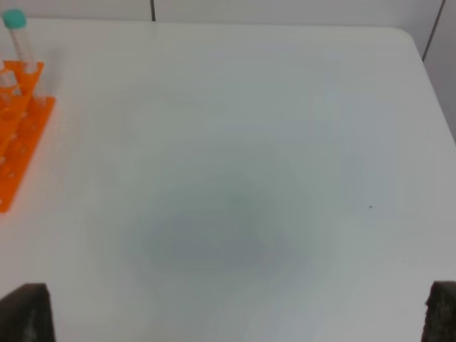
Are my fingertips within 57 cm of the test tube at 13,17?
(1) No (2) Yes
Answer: 2
